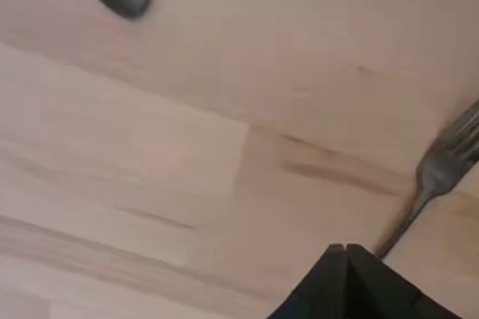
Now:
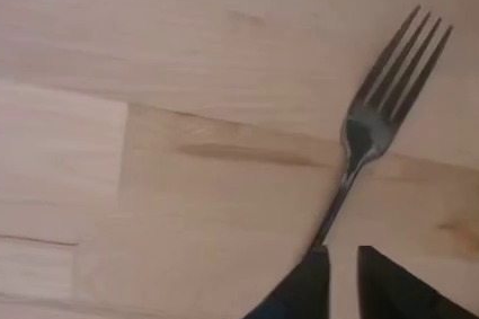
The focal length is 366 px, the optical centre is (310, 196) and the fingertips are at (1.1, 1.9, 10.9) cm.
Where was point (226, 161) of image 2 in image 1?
[320, 180]
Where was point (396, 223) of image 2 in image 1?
[448, 248]
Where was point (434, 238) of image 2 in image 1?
[476, 264]
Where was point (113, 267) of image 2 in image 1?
[218, 248]
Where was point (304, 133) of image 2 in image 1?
[386, 166]
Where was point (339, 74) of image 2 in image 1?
[425, 121]
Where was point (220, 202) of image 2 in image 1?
[309, 211]
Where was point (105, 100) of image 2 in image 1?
[231, 121]
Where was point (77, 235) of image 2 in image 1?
[195, 220]
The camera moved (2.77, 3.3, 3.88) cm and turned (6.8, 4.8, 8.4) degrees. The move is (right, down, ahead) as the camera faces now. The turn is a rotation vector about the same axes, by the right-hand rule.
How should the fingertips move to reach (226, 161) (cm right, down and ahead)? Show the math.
In image 1: (320, 180)
Lens distortion: small
Without the rotation = (320, 180) rotated by (-6.8, -4.8, -8.4) degrees = (290, 224)
Parallax in x = 290 - 226 = 64 px
Pixels from centre = 290 - 310 = -20 px
Depth = (focal length × move right - pixels from centre × move ahead) / parallax = (366 × 2.77 - (-20) × 3.88) / 64 = (1013.82 - (-77.6)) / 64 = 1091.42 / 64 = 17.1 cm
Right of the camera = (x - centre x) × depth / focal length = (226 - 310) × 17.1 / 366 = -3.9 cm
Down from the camera = (y - centre y) × depth / focal length = (161 - 196) × 17.1 / 366 = -1.6 cm
Offset = (right, down, depth) - fingertips = (-3.9, -1.6, 17.1) - (1.1, 1.9, 10.9) = (-5.0, -3.5, 6.2) cm
Would the fingertips close on that exact spot? no
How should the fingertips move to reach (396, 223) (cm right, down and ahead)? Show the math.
In image 1: (448, 248)
Lens distortion: small
Without the rotation = (448, 248) rotated by (-6.8, -4.8, -8.4) degrees = (426, 272)
Parallax in y = 272 - 223 = 49 px
Pixels from centre = 272 - 196 = 76 px
Depth = (focal length × move down - pixels from centre × move ahead) / parallax = (366 × 3.3 - 76 × 3.88) / 49 = (1207.8 - 294.88) / 49 = 912.92 / 49 = 18.6 cm
Right of the camera = (x - centre x) × depth / focal length = (396 - 310) × 18.6 / 366 = 4.4 cm
Down from the camera = (y - centre y) × depth / focal length = (223 - 196) × 18.6 / 366 = 1.4 cm
Offset = (right, down, depth) - fingertips = (4.4, 1.4, 18.6) - (1.1, 1.9, 10.9) = (3.3, -0.5, 7.7) cm
Would the fingertips close on that exact spot? no
